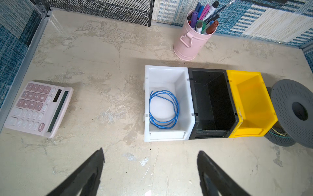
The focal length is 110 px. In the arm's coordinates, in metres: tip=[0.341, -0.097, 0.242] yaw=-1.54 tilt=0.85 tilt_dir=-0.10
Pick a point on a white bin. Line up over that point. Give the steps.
White bin: pixel (166, 135)
Going straight down, the gripper lands at: (137, 146)
Gap right in the image ≈ 0.074 m
Gap up in the image ≈ 0.024 m
Image right, in the arm's axes = (cos(yaw), sin(yaw)) = (cos(-1.54), sin(-1.54)) = (0.031, -1.000)
Image up, in the arm's axes = (-sin(yaw), cos(yaw)) = (1.000, 0.031)
Move = gap right × image right + gap up × image up = 0.074 × (0.031, -1.000) + 0.024 × (1.000, 0.031) = (0.026, -0.073) m
New position = tip + move = (0.341, -0.097) + (0.026, -0.073) = (0.367, -0.170) m
Distance to move = √(0.026² + (-0.073)²) = 0.077 m
Lined up before moving (within 0.02 m)? 0.077 ≥ 0.02, so no
